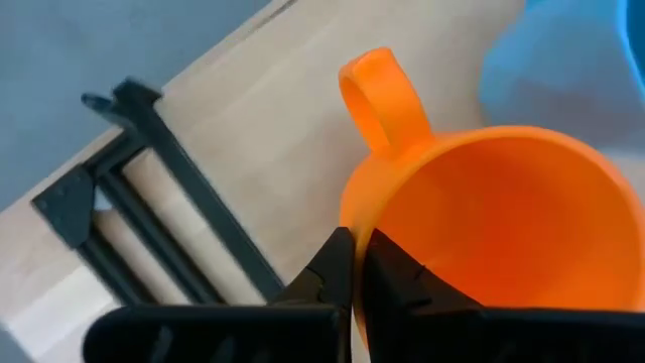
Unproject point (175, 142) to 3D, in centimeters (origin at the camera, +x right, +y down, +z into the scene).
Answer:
(-7.2, -2.1, 15.7)

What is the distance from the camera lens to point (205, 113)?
7.00 inches

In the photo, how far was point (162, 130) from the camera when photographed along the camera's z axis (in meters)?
0.154

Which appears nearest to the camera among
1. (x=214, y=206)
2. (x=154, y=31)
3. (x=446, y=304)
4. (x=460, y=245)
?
(x=446, y=304)

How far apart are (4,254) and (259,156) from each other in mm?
313

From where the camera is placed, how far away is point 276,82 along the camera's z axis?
0.585ft

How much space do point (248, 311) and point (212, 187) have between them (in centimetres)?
15.4

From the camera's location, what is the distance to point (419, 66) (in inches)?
7.15

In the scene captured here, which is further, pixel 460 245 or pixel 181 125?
pixel 181 125

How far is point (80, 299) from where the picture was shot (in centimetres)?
31.4

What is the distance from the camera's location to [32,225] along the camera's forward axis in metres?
0.308

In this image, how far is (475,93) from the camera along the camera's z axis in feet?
0.605

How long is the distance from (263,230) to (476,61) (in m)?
0.153

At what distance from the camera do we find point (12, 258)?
311 millimetres

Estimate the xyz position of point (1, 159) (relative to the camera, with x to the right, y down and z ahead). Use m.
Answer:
(-1.006, -0.080, 1.004)

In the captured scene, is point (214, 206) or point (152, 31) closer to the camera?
point (214, 206)

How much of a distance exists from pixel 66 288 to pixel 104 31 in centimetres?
94.6
